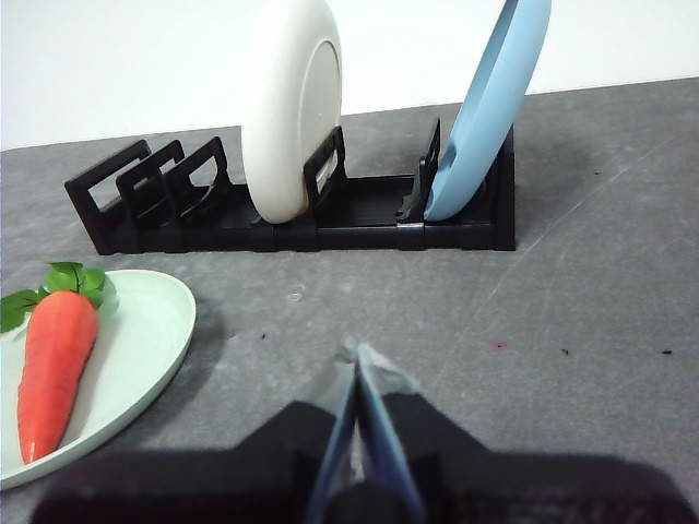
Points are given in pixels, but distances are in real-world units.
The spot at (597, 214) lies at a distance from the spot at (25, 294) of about 0.47 m.
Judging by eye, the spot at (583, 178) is 0.47 m from the camera.
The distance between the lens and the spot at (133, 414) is 0.29 m.
